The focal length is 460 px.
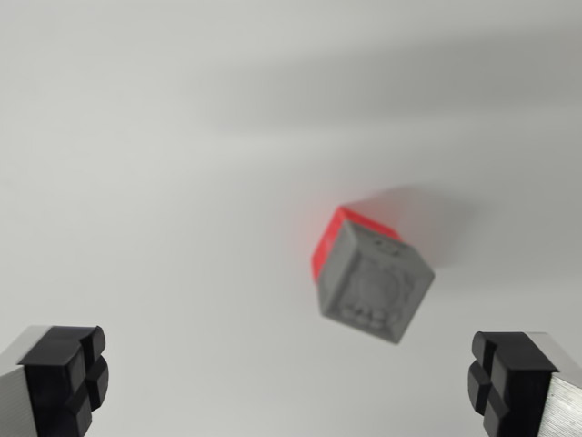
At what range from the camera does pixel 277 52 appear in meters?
0.35

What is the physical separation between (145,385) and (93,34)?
30.1 centimetres

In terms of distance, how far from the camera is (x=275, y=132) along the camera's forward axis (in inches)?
14.41

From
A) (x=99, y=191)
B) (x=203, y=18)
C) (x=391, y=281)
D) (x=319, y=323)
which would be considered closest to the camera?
(x=391, y=281)

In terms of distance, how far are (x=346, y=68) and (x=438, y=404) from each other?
317 mm

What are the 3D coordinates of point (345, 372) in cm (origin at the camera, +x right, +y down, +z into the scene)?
(4.3, 14.1, 42.7)

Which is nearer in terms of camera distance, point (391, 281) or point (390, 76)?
point (391, 281)

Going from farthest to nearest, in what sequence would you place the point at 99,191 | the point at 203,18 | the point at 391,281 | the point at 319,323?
the point at 319,323 > the point at 99,191 > the point at 203,18 > the point at 391,281

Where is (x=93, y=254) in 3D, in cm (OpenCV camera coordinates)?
(-17.3, 2.9, 39.1)

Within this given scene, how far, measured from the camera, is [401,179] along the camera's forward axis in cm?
37.8

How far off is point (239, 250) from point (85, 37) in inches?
7.87

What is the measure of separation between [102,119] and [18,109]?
0.06 m

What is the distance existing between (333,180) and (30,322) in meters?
0.29

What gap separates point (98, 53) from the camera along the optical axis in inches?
13.69

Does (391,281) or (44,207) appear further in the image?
(44,207)

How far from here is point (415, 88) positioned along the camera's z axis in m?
0.36

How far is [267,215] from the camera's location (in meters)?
0.39

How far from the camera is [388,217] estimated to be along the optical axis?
1.271ft

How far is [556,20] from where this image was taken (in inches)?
13.69

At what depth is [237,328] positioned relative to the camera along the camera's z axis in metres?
0.41

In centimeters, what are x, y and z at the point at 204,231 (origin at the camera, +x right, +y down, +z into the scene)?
(-8.0, 1.0, 38.7)

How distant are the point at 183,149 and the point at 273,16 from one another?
0.12 m
